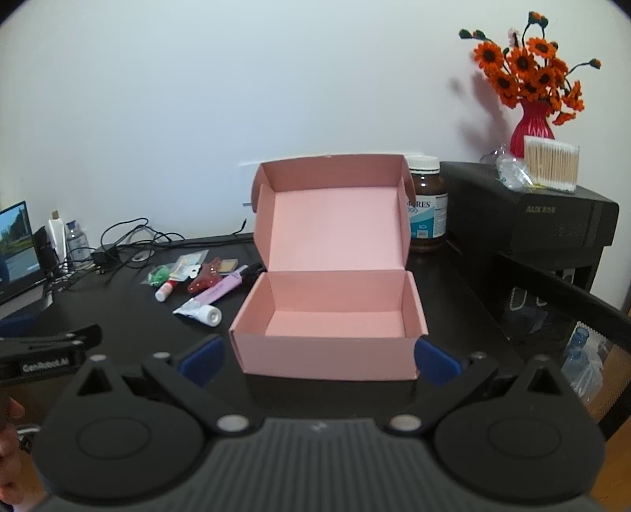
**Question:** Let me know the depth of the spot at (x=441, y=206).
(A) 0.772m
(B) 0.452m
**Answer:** B

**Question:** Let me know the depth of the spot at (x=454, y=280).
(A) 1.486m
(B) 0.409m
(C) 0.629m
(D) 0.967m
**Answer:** B

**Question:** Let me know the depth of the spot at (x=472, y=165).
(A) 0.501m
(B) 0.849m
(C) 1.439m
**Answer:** A

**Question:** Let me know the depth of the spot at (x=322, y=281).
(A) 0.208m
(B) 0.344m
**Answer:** B

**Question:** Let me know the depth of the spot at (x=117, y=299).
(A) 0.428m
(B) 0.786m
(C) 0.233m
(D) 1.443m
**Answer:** A

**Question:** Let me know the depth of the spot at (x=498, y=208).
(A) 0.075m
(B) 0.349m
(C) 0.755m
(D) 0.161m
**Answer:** B

